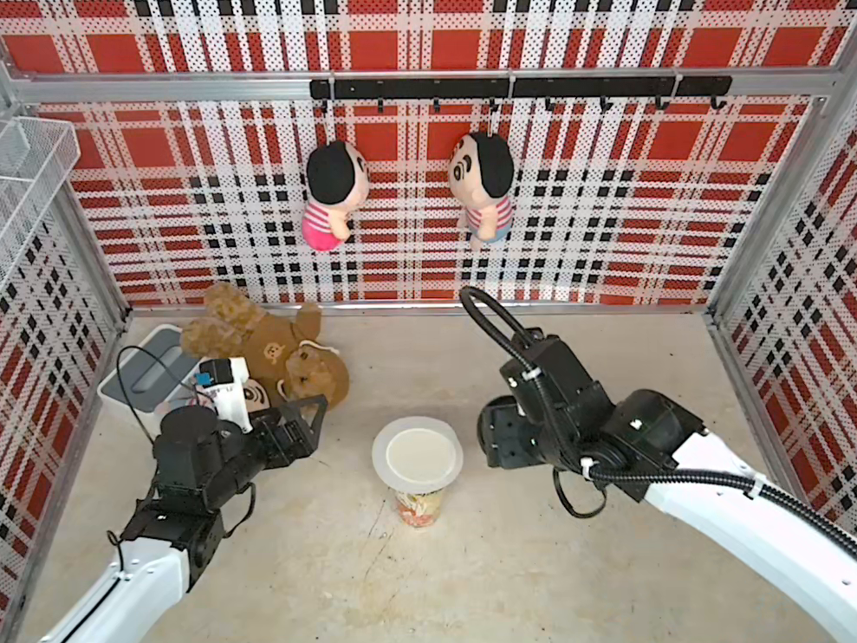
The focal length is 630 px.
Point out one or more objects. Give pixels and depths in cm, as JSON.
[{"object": "white wire mesh shelf", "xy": [14, 179], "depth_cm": 83.6}, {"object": "pink hanging plush doll", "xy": [336, 178], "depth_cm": 94.5}, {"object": "blue hanging plush doll", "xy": [481, 164], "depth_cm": 93.4}]
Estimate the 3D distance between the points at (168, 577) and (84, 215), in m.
0.775
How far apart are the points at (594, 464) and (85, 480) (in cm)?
83.2
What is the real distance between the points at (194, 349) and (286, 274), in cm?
28.2
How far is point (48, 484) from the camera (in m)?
1.043
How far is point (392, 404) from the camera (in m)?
1.108
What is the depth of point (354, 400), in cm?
111.0
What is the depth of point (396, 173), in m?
1.066
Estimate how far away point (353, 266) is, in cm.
123.2
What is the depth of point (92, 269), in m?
1.154
